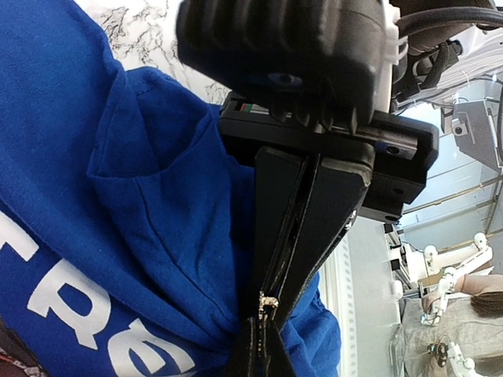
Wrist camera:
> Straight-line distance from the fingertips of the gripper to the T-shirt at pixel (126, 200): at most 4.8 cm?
No.
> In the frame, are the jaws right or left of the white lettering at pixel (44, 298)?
Right.
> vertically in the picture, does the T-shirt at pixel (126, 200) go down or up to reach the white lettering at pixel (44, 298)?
Down.
